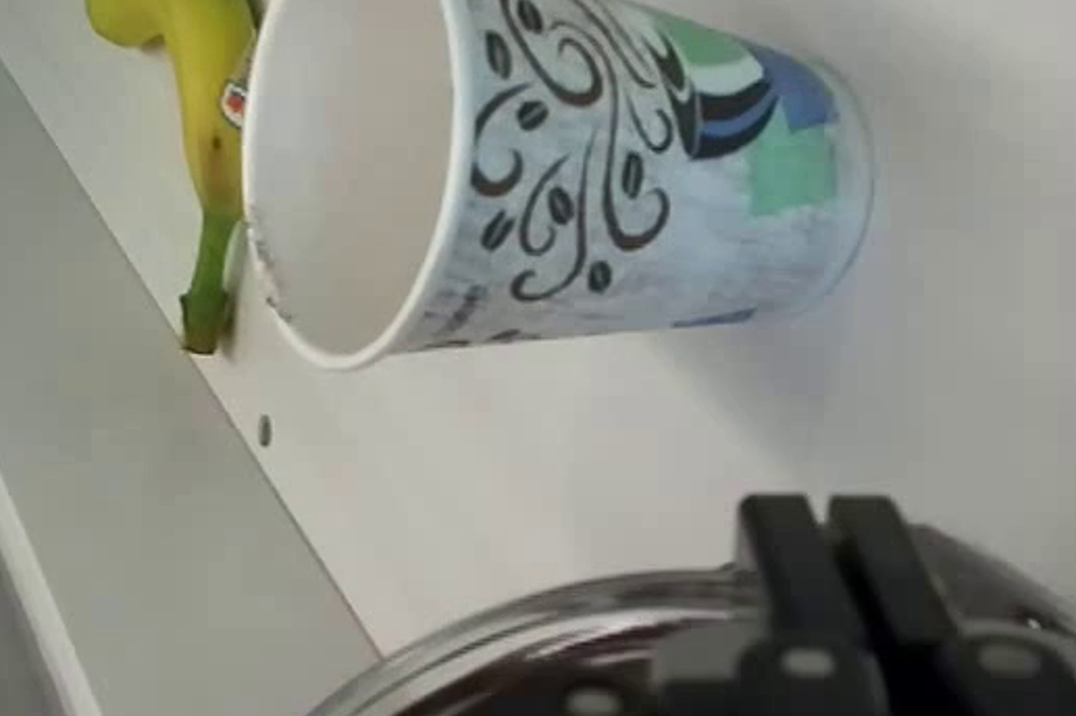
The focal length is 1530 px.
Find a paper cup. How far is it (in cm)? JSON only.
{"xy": [548, 167], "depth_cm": 27.3}
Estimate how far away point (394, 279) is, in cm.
31.8
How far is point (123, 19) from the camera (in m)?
0.66
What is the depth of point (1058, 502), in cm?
30.1
